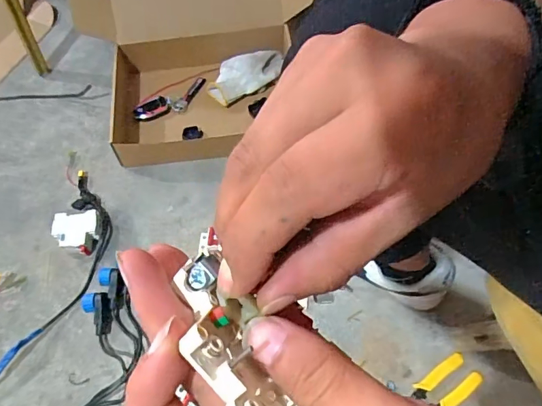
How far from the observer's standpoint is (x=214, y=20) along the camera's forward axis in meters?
1.462

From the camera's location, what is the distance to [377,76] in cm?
13.2

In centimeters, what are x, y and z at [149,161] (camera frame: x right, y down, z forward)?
(-23.7, -8.0, 86.7)

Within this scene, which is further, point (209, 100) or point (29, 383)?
point (209, 100)

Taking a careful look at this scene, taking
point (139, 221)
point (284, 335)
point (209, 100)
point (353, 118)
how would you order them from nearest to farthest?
point (353, 118) → point (284, 335) → point (139, 221) → point (209, 100)

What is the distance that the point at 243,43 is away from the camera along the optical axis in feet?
3.319

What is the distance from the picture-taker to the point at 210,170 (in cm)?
88.2

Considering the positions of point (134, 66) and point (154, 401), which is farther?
point (134, 66)

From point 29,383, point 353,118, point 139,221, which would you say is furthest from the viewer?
point 139,221

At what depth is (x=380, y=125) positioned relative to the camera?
0.125m

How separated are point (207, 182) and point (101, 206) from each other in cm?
20.4

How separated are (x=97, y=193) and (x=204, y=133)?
245 millimetres

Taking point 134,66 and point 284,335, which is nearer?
point 284,335

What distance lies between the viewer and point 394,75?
12.9cm

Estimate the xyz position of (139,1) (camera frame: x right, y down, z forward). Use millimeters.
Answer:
(-386, -594, 1302)

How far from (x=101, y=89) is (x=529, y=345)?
0.899m

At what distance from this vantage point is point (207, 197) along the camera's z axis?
2.753ft

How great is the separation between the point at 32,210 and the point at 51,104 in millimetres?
268

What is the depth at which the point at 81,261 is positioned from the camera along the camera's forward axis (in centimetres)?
78.4

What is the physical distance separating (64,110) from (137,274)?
0.912 meters

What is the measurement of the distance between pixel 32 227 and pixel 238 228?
79.6 centimetres

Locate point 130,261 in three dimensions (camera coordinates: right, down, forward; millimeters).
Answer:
(-48, 20, 152)

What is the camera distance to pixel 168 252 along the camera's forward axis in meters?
0.174
